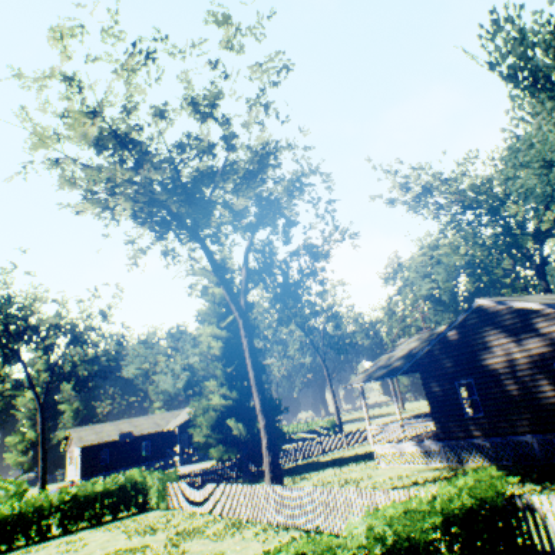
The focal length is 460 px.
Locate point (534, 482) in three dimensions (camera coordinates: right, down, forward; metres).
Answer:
(8.88, 6.87, 16.47)

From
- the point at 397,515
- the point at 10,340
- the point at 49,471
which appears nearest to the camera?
the point at 397,515

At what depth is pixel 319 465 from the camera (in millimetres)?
33280

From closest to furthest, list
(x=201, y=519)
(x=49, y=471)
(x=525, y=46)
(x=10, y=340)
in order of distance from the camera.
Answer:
(x=525, y=46) < (x=201, y=519) < (x=10, y=340) < (x=49, y=471)

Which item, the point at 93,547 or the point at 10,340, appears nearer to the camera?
the point at 93,547

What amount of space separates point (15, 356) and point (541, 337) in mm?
42830

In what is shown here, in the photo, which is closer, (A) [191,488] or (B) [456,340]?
(B) [456,340]

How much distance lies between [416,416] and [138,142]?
50772 millimetres

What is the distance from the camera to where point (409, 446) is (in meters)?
25.0

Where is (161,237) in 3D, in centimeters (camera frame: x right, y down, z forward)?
(-629, -241, 2550)

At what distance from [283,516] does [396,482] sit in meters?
6.48

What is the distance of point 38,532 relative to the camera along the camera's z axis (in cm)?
2741

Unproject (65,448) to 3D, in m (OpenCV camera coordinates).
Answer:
(-28.57, 22.36, 68.36)

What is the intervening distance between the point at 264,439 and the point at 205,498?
185 inches

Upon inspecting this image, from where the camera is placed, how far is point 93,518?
1133 inches

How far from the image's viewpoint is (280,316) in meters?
65.2

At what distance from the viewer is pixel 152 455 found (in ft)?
207

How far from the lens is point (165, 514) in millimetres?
26431

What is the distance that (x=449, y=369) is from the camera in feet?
73.8

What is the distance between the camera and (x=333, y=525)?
602 inches

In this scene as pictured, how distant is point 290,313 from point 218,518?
42862 millimetres

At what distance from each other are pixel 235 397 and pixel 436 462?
1470 centimetres

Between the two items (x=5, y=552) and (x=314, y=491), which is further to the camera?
(x=5, y=552)
